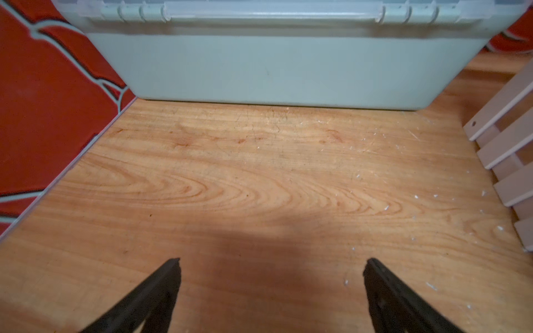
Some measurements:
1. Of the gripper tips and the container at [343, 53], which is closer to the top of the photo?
the container at [343, 53]
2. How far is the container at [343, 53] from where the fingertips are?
19.2 cm
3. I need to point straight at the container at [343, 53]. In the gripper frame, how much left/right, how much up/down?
right by 7.4 cm, up by 9.3 cm
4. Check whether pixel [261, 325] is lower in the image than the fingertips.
yes
